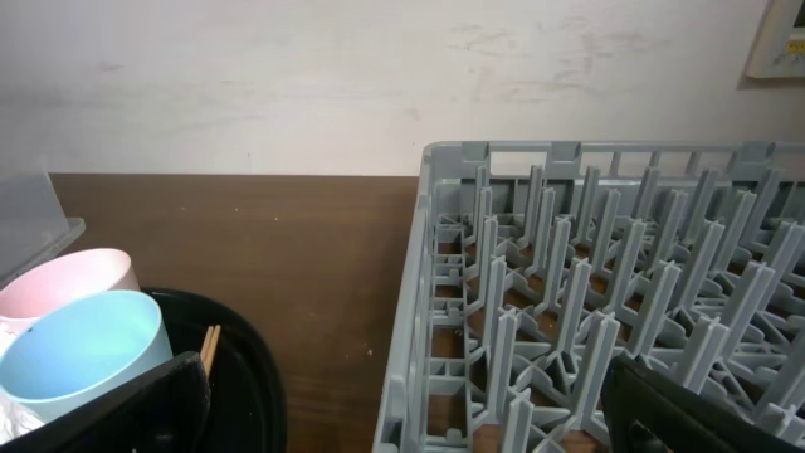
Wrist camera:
If someone accidentally deleted half the image and the part of the small black tray at x=247, y=422 survived, which half went, left or right?
A. left B. right
B.

If the image is covered over from the top downward, is the close pink cup at x=84, y=272 hidden before the blue cup at x=96, y=344?
A. no B. yes
B.

